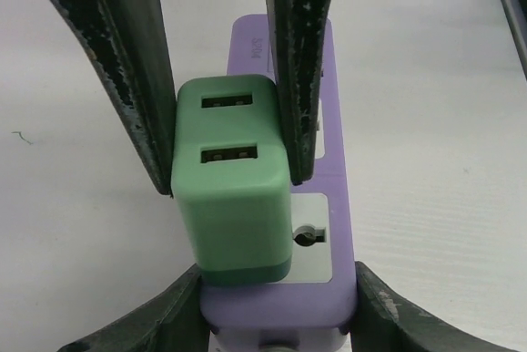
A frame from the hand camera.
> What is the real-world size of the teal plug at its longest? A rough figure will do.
0.05 m
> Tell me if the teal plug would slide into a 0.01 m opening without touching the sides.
No
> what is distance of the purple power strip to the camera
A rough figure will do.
0.11 m
